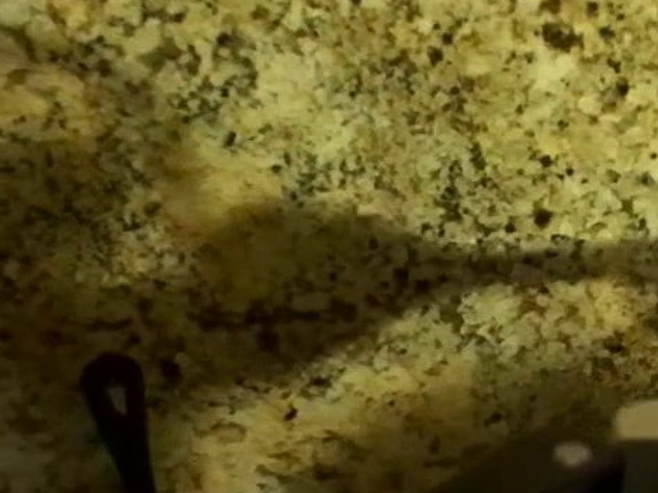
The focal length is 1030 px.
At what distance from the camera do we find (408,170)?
1.450ft

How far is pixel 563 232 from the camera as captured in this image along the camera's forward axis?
44.6cm

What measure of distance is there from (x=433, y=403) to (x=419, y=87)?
0.15 meters

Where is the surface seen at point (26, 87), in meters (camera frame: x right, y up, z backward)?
(-0.114, 0.061, -0.443)

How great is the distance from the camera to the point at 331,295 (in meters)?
0.47

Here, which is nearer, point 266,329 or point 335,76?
point 335,76

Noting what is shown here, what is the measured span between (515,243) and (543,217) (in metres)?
0.02

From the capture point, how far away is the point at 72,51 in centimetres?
43.5

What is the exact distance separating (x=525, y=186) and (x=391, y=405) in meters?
0.13

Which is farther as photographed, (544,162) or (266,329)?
(266,329)

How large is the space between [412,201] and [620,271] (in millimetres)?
99

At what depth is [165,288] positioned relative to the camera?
477mm

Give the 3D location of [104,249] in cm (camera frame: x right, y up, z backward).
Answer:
(-9.2, -0.2, -47.1)

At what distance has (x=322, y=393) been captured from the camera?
493 millimetres

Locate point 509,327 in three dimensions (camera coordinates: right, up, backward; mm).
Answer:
(83, -37, -470)

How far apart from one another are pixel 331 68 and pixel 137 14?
0.244 feet

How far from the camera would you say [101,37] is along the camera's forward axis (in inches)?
17.00

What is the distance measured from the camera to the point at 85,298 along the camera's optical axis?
1.579ft

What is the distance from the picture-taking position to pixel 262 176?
45.0 cm

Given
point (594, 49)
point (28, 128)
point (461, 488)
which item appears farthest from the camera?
point (28, 128)

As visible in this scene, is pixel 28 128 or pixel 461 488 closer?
pixel 461 488

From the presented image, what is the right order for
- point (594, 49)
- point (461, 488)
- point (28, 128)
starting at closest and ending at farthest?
point (461, 488) → point (594, 49) → point (28, 128)
